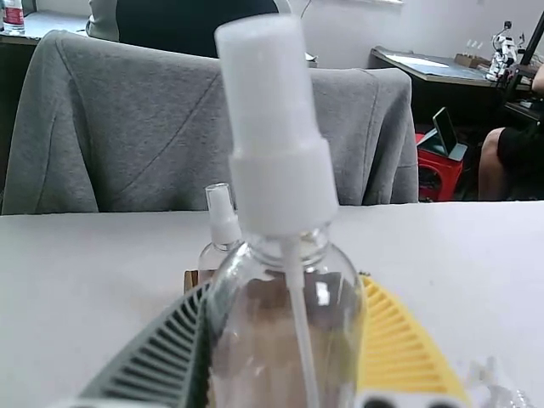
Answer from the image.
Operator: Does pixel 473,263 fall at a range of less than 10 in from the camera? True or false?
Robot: False.
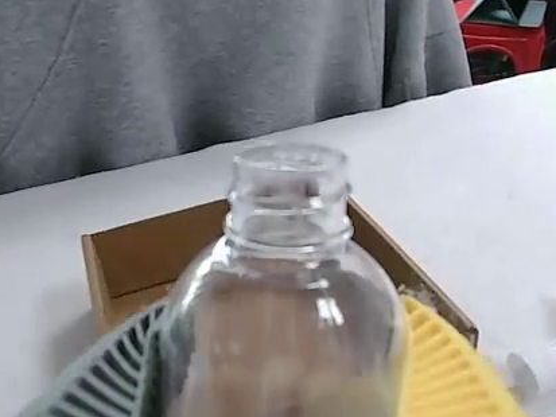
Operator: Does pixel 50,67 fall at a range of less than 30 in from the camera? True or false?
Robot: True.
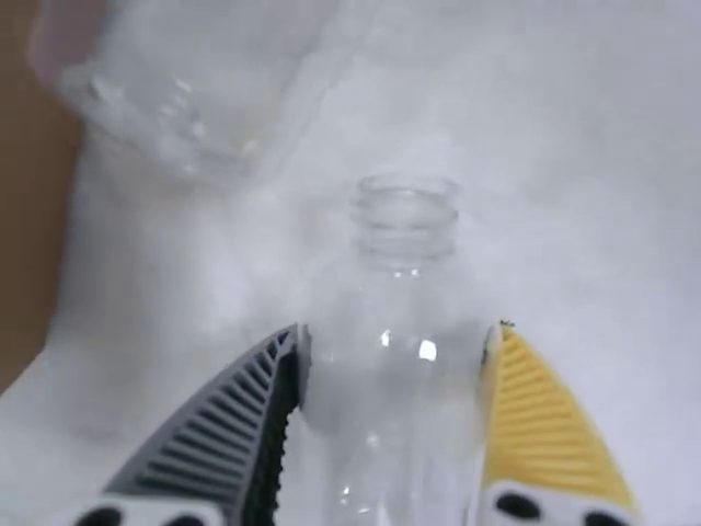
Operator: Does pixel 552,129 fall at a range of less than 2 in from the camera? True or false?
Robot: False.
